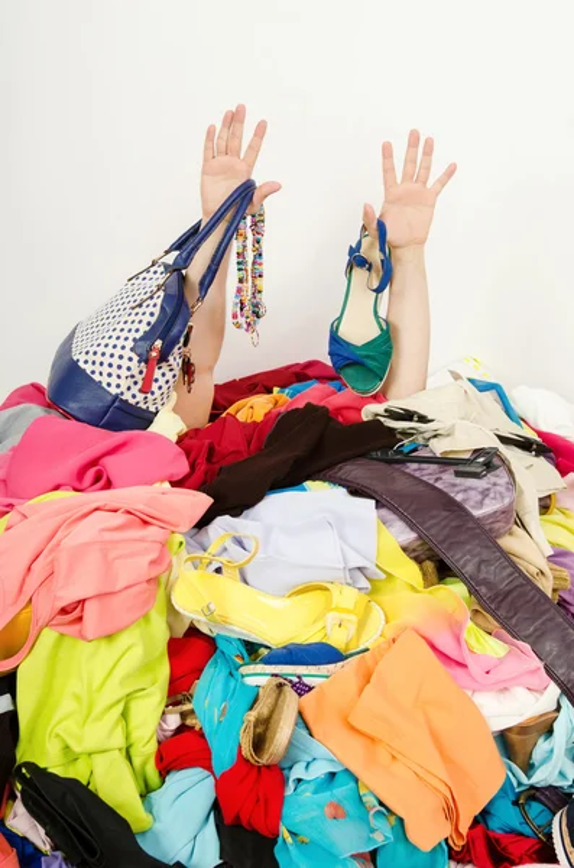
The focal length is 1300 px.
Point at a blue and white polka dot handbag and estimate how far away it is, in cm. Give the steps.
Position in the image: (140, 334)
Edge pixels: (77, 418), (253, 181)
Size in pixels = sqrt((253 - 77)**2 + (418 - 181)**2) = 295 px
Real size ~ 43.7 cm
Distance = focal length * real size / size in pixels = 1300 * 43.7 / 295 = 192.6 cm
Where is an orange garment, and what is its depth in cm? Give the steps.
Position in the image: (409, 737)
Edge pixels: (349, 664), (473, 818)
Size in pixels = sqrt((473 - 349)**2 + (818 - 664)**2) = 198 px
Real size ~ 21.4 cm
Distance = focal length * real size / size in pixels = 1300 * 21.4 / 198 = 140.5 cm
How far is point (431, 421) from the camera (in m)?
1.884
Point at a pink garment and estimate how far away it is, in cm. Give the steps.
Position in the image: (453, 644)
Edge pixels: (375, 595), (544, 689)
Size in pixels = sqrt((544 - 375)**2 + (689 - 595)**2) = 193 px
Real size ~ 22.9 cm
Distance = focal length * real size / size in pixels = 1300 * 22.9 / 193 = 154.2 cm
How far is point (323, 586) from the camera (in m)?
1.569
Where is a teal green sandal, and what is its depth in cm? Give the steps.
Position in the image: (363, 318)
Edge pixels: (357, 394), (379, 220)
Size in pixels = sqrt((379 - 357)**2 + (394 - 220)**2) = 175 px
Real size ~ 29.3 cm
Distance = focal length * real size / size in pixels = 1300 * 29.3 / 175 = 217.7 cm
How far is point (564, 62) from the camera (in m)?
2.428
